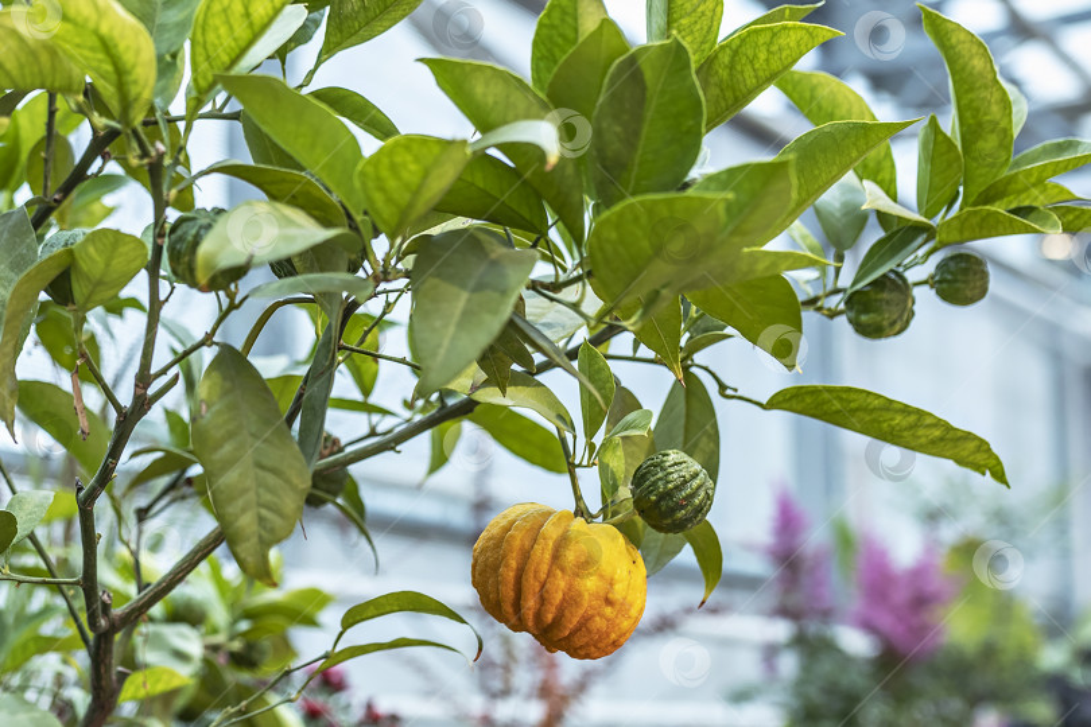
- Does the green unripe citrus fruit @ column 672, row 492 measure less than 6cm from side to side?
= yes
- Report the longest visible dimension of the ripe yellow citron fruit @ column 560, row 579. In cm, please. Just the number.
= 6.6
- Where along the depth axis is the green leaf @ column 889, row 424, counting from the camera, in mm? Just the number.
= 574
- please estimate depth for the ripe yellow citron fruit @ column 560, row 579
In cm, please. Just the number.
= 56.5
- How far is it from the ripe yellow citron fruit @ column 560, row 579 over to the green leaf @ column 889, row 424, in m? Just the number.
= 0.133
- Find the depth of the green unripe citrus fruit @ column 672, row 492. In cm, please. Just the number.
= 55.2
